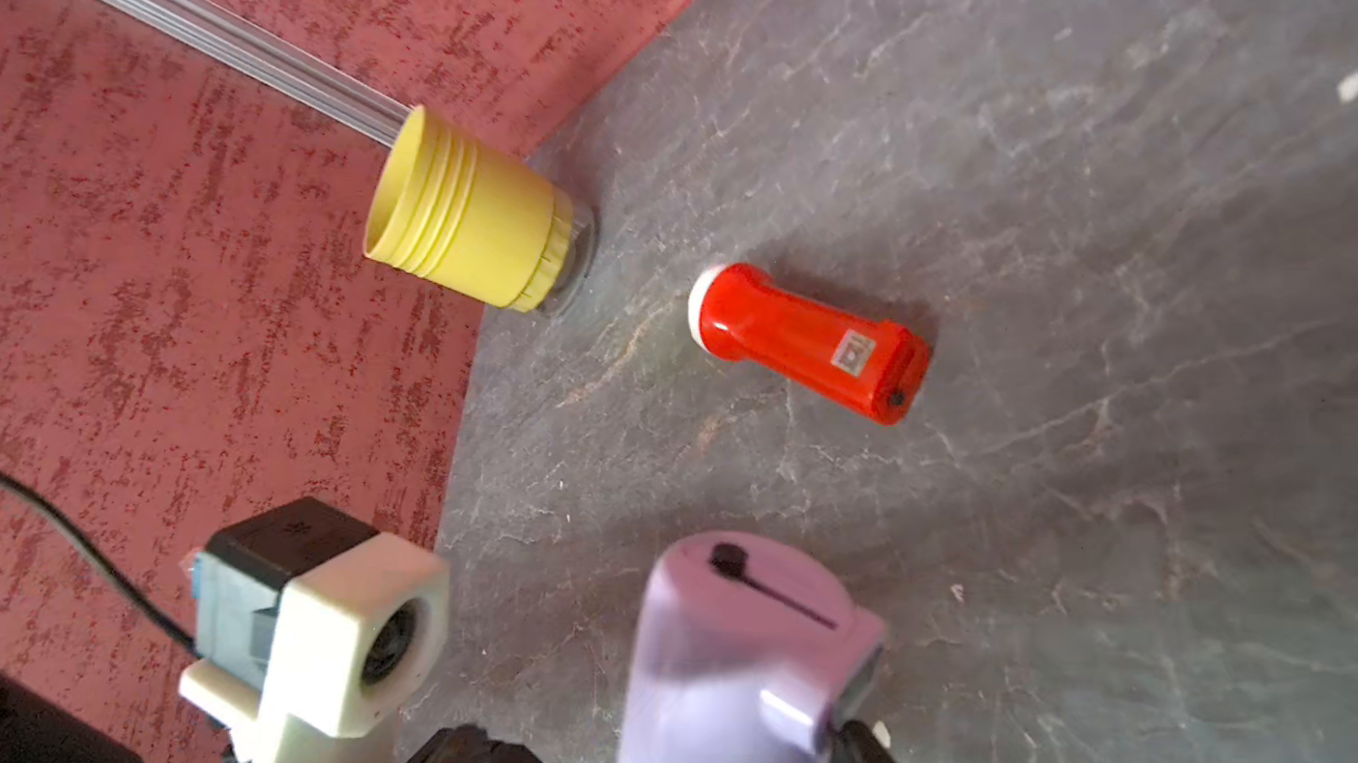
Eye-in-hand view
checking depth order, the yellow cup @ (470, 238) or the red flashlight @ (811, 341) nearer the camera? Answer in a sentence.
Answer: Of the yellow cup @ (470, 238) and the red flashlight @ (811, 341), the one in front from the camera's view is the red flashlight.
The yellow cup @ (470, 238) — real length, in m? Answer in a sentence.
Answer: The estimate for the length of the yellow cup @ (470, 238) is 0.171 m.
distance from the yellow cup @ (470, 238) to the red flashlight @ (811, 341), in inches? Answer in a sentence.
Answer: The estimated distance from the red flashlight @ (811, 341) to the yellow cup @ (470, 238) is 11.7 in.
